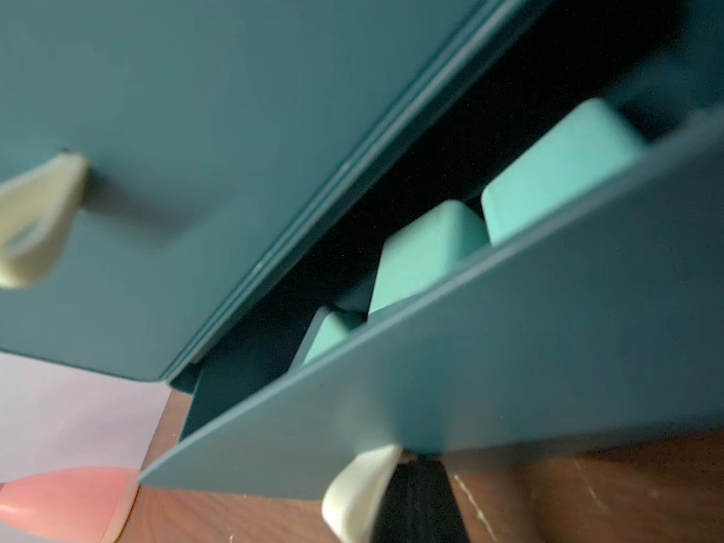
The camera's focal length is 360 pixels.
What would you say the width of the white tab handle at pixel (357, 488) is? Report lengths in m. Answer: 0.011m, roughly.
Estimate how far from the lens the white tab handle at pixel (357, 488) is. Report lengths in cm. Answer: The white tab handle at pixel (357, 488) sits about 7.9cm away.
